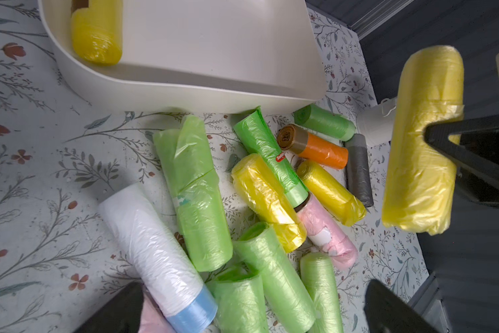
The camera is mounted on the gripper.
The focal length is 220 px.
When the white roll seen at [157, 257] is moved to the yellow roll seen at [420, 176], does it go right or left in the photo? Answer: right
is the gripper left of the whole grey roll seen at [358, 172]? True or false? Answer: true
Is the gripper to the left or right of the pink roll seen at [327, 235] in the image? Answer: left
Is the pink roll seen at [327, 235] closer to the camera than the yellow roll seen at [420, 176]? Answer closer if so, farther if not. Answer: farther
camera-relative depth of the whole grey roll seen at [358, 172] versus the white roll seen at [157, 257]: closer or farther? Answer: farther
